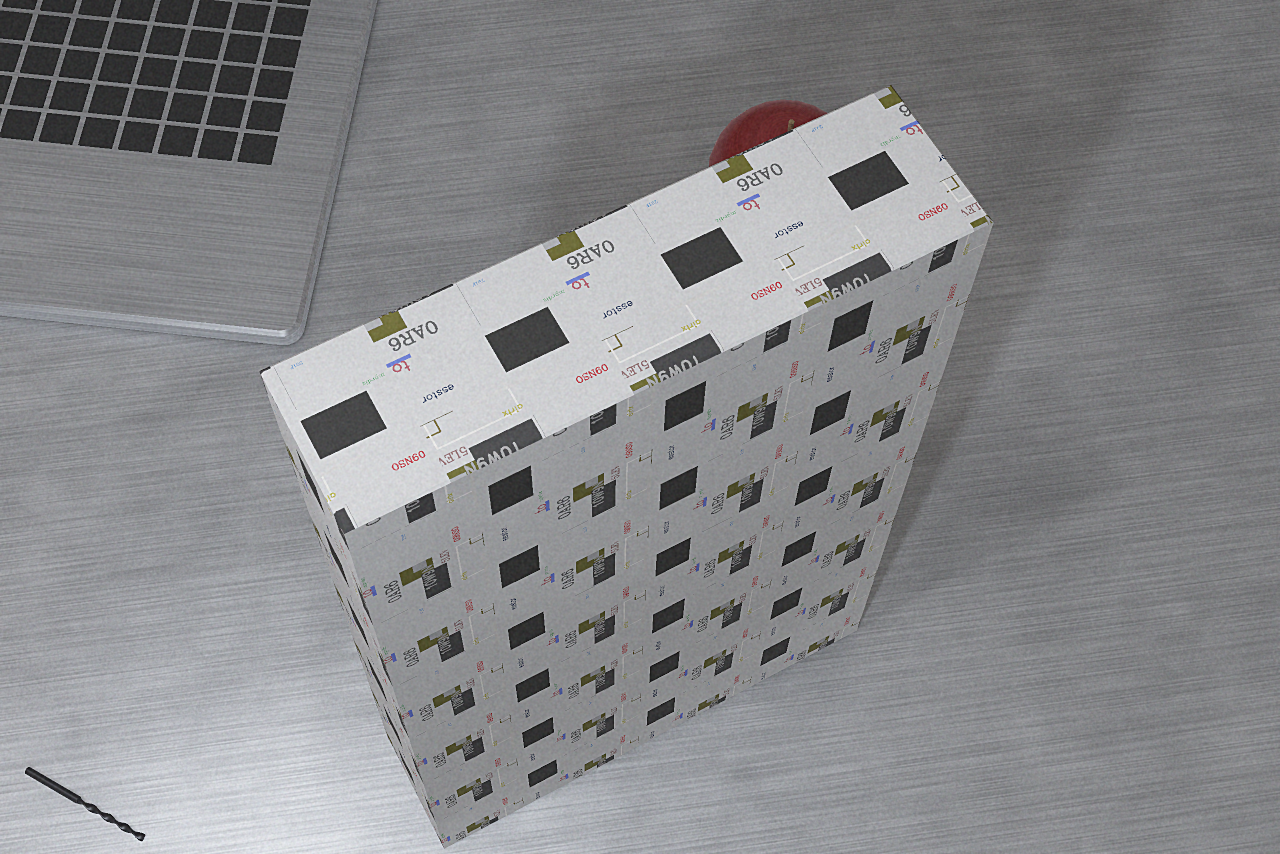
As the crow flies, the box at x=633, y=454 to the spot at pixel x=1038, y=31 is 50.9cm.
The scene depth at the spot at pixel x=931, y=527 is 81.3cm.
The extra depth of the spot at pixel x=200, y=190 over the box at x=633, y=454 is 35.6cm.
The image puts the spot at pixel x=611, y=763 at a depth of 76.4cm.
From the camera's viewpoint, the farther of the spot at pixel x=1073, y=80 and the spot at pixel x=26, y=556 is the spot at pixel x=1073, y=80.
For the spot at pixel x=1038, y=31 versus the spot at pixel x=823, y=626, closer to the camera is the spot at pixel x=823, y=626.
